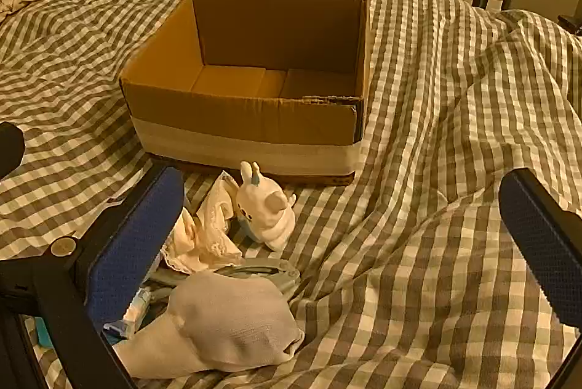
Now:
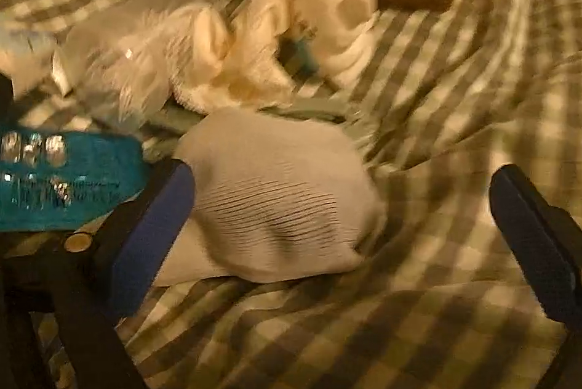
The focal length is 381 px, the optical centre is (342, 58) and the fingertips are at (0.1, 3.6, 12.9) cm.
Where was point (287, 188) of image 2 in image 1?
[240, 318]
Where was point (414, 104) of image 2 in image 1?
[324, 258]
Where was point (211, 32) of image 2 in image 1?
[184, 222]
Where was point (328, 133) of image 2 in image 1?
[264, 285]
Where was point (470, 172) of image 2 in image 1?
[352, 301]
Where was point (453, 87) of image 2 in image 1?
[350, 244]
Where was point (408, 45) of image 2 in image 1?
[320, 216]
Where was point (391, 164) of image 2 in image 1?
[308, 298]
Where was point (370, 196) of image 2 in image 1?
[290, 319]
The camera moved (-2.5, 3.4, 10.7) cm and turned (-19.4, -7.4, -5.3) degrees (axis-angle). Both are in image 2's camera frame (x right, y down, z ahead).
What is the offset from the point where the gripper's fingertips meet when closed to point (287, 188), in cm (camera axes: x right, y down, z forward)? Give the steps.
Match in image 1: (240, 318)
Lens distortion: too large to triangulate
Depth ≈ 11.7 cm
Right of the camera ≈ -1.8 cm
Down from the camera ≈ 4.2 cm
Offset = (right, down, depth) − fingertips = (-1.8, 4.2, 11.7) − (0.1, 3.6, 12.9) = (-1.9, 0.6, -1.2) cm
Between the fingers? yes
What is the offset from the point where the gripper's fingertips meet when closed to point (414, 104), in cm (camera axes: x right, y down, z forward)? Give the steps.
Match in image 1: (324, 258)
Lens distortion: too large to triangulate
Depth ≈ 20.8 cm
Right of the camera = (x − centre x) × depth / focal length = (414 − 342) × 20.8 / 381 = 3.9 cm
Down from the camera = (y − centre y) × depth / focal length = (104 − 58) × 20.8 / 381 = 2.5 cm
Offset = (right, down, depth) − fingertips = (3.9, 2.5, 20.8) − (0.1, 3.6, 12.9) = (3.8, -1.1, 7.9) cm
Between the fingers? no
